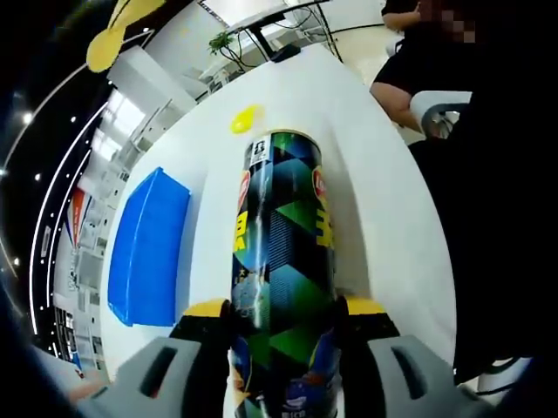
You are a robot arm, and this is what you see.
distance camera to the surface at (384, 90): 533 mm
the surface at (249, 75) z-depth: 462 mm
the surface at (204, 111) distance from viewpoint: 486 mm
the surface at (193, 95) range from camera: 3309 mm
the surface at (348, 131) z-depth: 186 mm
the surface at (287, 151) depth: 121 mm
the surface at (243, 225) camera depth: 105 mm
